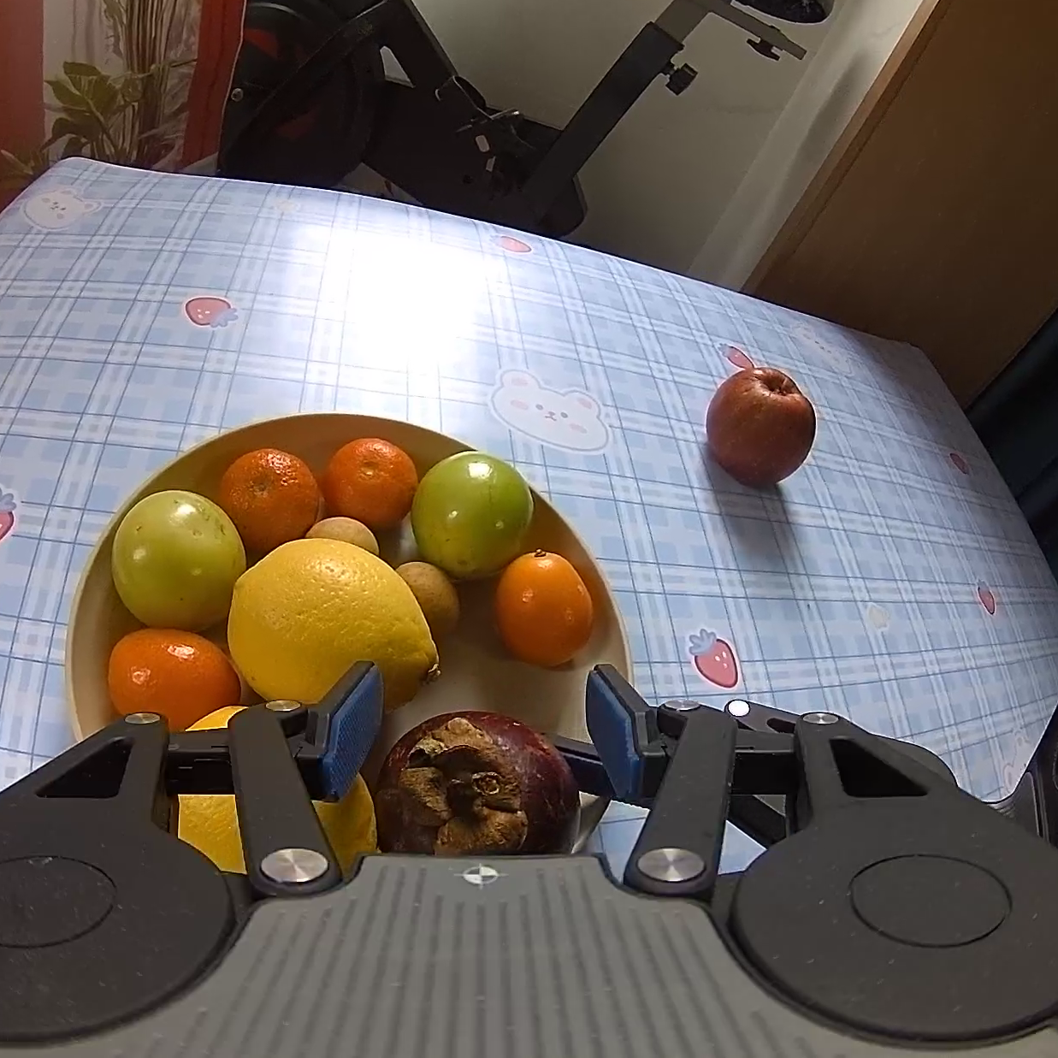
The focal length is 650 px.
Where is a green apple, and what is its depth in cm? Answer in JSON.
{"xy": [474, 507], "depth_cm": 20.2}
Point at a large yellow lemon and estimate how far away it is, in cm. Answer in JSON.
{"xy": [316, 608], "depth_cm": 16.0}
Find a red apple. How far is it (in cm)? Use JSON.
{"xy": [759, 426], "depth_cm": 28.5}
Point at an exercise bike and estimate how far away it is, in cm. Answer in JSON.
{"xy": [312, 109], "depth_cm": 81.0}
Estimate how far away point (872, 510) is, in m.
0.332
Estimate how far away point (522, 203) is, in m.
0.855
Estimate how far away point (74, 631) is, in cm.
15.3
